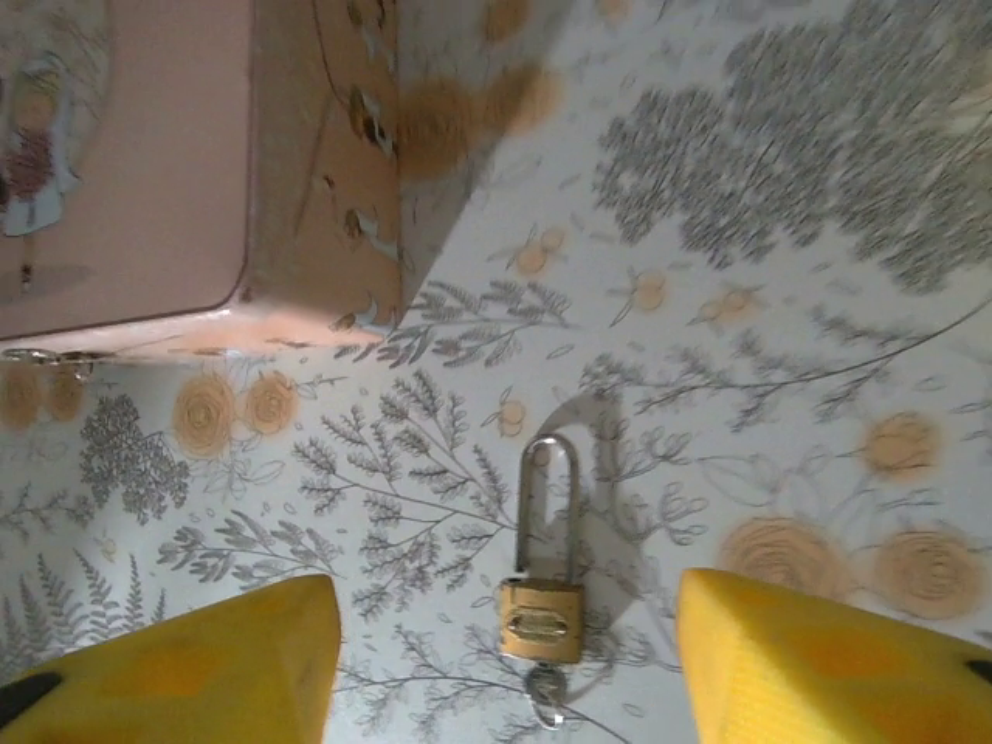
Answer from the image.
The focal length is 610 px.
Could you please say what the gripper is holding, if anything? Nothing; its fingers are open
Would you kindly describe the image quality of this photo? Slightly soft and grainy
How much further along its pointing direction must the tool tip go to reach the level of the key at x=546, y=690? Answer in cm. ~8.0 centimeters
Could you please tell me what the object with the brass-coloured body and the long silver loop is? It is a small padlock with a long shackle.
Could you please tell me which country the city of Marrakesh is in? Morocco
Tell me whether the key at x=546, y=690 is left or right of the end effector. right
